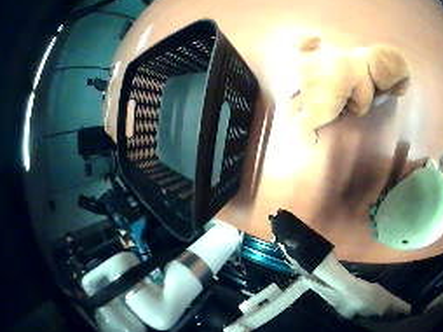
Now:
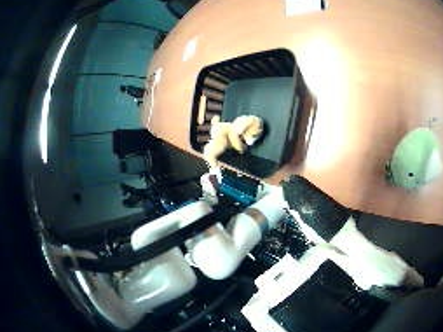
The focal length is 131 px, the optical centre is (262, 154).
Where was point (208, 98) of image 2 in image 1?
[138, 103]
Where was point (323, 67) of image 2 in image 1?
[287, 55]
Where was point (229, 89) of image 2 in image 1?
[166, 90]
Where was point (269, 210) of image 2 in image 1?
[210, 253]
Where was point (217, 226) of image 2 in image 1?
[148, 279]
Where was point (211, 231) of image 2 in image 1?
[143, 286]
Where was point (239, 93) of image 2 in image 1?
[175, 95]
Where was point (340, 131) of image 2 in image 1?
[307, 159]
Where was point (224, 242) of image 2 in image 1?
[156, 297]
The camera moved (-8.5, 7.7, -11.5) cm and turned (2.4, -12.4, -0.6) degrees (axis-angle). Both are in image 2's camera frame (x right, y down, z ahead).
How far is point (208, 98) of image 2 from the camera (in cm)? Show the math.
Match in image 1: (138, 103)
Lens distortion: too large to triangulate
Depth by eye ≈ 46.7 cm
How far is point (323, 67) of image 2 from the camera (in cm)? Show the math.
Match in image 1: (287, 55)
Lens distortion: too large to triangulate
Depth by eye ≈ 31.1 cm
